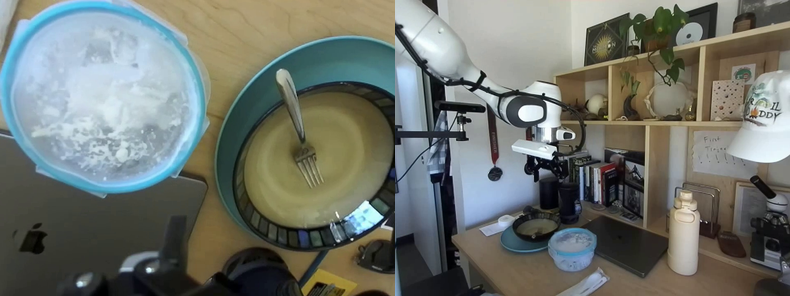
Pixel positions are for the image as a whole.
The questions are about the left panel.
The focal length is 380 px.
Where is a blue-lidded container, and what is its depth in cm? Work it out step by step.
Location: (104, 97)
Edge pixels: (10, 131), (194, 59)
Apparent span = √((194 − 10)² + (131 − 59)²) = 198 px
Real span ≈ 15.9 cm
Distance from the camera = focal length × real span ÷ apparent span = 380 × 15.9 ÷ 198 = 30.5 cm
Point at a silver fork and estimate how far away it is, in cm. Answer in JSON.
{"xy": [294, 111], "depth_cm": 35.9}
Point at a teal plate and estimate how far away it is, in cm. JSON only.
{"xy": [379, 59], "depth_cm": 40.3}
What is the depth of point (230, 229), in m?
0.496
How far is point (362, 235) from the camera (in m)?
0.445
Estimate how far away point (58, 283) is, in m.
0.473
